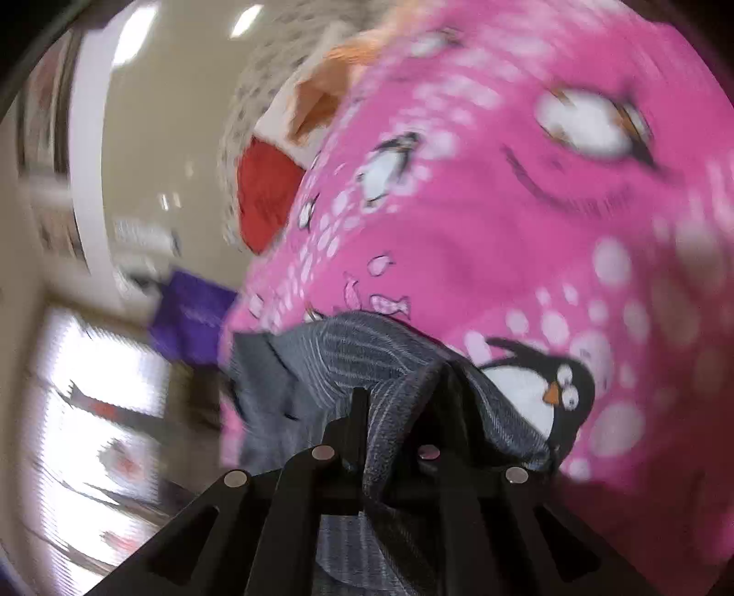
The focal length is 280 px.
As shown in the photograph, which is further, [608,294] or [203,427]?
[203,427]

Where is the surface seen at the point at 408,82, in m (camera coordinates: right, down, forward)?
(0.023, -0.147, 0.124)

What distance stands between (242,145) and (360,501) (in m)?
0.98

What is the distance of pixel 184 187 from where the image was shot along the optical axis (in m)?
1.03

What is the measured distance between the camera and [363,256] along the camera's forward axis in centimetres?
13.8

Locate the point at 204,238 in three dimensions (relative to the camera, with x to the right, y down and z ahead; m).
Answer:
(-0.934, -0.485, 1.357)

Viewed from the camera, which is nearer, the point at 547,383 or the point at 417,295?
the point at 547,383

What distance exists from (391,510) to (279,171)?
2.677 feet

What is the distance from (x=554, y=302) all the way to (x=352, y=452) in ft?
0.25

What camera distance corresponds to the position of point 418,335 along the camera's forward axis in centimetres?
10.8

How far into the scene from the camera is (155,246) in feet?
4.48

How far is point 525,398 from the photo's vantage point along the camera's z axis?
0.07m

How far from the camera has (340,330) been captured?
0.455ft

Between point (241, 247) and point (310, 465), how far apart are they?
45.52 inches

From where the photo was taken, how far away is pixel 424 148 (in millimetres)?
110

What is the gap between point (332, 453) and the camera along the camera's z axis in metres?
0.08

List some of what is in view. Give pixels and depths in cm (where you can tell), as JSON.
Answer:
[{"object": "glossy beige floor", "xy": [152, 151]}, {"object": "pink blanket", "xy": [528, 220], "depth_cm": 7.7}, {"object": "purple cloth", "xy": [193, 317], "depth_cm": 71.4}]

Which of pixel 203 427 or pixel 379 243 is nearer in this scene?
pixel 379 243
